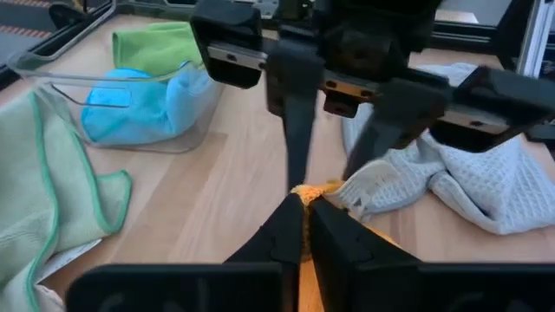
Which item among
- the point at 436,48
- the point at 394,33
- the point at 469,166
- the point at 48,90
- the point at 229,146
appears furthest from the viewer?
the point at 436,48

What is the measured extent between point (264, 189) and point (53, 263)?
0.596 feet

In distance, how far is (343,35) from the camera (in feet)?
0.476

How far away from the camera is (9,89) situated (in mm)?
390

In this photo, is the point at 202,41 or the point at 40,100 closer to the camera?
the point at 202,41

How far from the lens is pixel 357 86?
0.158m

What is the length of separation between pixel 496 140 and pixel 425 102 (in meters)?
0.059

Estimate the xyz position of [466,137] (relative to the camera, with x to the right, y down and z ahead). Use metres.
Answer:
(0.114, -0.013, 0.170)

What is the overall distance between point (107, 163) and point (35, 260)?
123mm

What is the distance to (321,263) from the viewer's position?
0.279 ft

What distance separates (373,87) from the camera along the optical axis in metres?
0.157

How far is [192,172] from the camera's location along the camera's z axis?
0.987ft

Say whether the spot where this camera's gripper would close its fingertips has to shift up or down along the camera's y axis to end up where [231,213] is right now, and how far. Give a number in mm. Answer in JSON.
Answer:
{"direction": "down", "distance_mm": 34}

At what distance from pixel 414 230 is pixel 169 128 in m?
0.265

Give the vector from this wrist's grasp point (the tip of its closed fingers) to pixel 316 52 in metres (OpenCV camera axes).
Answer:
(0.009, -0.074, 0.034)

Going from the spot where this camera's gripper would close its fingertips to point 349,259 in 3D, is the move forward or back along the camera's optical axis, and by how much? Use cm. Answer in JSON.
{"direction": "back", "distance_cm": 4.9}

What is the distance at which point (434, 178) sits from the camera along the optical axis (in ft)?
0.915

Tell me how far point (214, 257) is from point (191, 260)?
0.78 inches

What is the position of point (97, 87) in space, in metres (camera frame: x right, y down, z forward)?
(-0.210, -0.081, 0.321)

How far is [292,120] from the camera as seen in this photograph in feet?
0.459

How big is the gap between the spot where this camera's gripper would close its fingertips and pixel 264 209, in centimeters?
16.6

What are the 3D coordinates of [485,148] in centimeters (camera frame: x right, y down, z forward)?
(12.4, -0.6, 16.8)

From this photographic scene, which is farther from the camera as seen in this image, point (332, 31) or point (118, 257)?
point (118, 257)

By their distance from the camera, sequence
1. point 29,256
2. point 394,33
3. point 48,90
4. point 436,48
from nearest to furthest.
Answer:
point 394,33 → point 29,256 → point 48,90 → point 436,48

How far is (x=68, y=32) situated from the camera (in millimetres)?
476

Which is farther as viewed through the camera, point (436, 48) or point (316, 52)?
point (436, 48)

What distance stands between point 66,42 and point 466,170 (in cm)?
61.2
